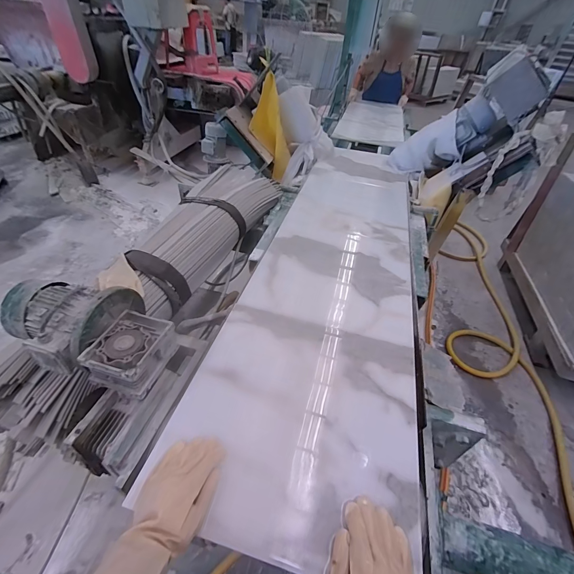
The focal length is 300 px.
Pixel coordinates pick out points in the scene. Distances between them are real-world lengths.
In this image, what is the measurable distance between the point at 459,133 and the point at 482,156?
14.4cm

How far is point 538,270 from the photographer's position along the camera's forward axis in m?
1.764

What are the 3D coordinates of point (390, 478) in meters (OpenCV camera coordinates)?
(0.178, 0.327, 0.519)

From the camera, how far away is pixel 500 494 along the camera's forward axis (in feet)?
3.940

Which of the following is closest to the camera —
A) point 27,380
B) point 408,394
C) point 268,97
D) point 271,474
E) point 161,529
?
point 161,529

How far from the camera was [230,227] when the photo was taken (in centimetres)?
117.2

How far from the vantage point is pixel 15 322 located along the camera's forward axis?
0.640 metres

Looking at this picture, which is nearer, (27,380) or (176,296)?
(27,380)

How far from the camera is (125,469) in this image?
539 millimetres

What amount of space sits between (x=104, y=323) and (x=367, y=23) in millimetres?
2486

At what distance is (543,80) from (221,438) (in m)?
1.513

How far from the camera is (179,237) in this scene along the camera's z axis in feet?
3.524

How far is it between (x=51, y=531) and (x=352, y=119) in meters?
2.660

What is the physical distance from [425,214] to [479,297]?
1028 millimetres

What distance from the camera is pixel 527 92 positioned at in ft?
3.625

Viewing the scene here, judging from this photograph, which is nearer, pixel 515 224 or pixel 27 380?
pixel 27 380

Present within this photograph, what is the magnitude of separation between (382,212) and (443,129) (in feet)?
1.718

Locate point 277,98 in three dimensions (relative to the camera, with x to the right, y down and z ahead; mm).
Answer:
(-45, -873, 1405)

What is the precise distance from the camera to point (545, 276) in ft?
5.536

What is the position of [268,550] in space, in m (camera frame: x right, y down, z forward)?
(-0.027, 0.380, 0.439)

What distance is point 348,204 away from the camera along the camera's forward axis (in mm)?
1255

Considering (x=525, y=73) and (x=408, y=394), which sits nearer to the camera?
(x=408, y=394)

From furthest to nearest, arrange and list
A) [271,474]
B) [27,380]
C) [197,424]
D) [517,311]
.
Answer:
[517,311]
[27,380]
[197,424]
[271,474]
